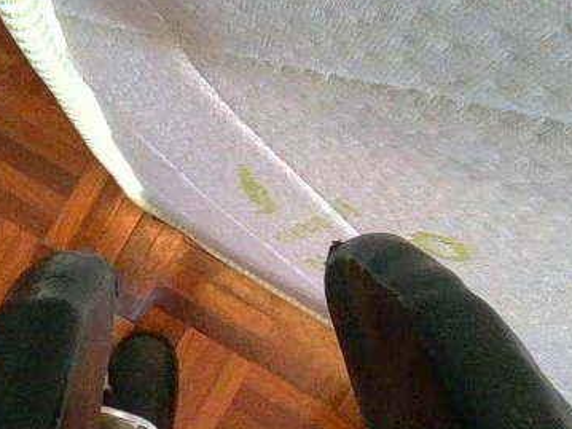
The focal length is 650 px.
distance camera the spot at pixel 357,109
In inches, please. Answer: 5.8in, roughly.
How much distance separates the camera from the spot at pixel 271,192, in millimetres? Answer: 255mm or so.
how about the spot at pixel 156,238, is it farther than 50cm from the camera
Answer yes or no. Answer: Yes.
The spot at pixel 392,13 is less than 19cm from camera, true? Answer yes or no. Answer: Yes.
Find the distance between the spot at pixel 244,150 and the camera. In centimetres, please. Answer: Looks like 22.7cm.
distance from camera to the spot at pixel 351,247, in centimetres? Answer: Its depth is about 10.3cm.
